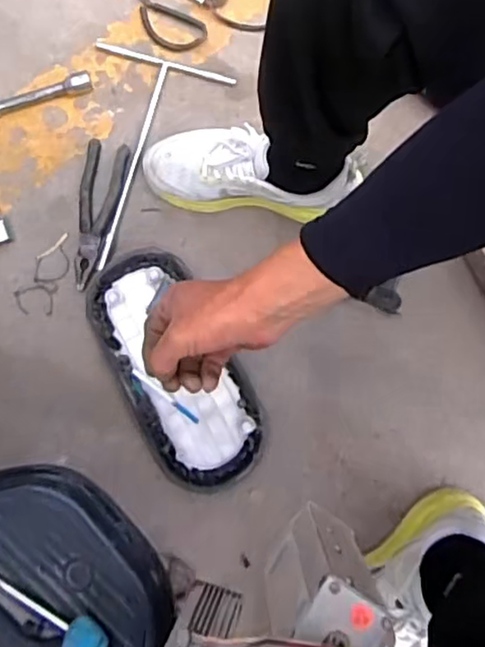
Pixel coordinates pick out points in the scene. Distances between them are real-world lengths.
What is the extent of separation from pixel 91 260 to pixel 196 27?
1.124 ft

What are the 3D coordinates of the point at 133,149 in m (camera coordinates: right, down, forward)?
(-0.142, -0.232, 0.779)

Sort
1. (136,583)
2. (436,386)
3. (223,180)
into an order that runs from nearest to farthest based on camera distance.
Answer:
(136,583) → (223,180) → (436,386)

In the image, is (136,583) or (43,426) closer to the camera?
(136,583)

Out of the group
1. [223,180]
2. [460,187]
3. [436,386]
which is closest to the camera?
[460,187]

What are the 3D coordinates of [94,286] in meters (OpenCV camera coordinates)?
(-0.178, -0.052, 0.756)

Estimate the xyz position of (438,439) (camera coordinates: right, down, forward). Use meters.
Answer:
(0.231, 0.125, 0.780)

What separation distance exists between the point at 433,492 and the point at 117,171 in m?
0.539

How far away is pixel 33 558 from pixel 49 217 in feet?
1.432

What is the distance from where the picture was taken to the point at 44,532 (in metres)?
0.467

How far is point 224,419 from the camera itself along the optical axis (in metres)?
0.757

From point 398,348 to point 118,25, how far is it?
1.844ft

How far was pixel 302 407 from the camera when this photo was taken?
30.65 inches

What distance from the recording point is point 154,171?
2.440ft

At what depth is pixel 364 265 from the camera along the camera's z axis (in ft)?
1.413

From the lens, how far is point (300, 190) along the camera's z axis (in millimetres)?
693

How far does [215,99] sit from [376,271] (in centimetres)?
46.5

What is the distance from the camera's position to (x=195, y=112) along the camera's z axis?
0.789 meters

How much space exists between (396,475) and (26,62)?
69.3 centimetres

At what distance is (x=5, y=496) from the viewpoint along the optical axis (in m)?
0.463

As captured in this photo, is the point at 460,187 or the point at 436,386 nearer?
the point at 460,187

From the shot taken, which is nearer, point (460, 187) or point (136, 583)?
point (460, 187)

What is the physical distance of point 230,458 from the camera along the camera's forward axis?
75.4 centimetres
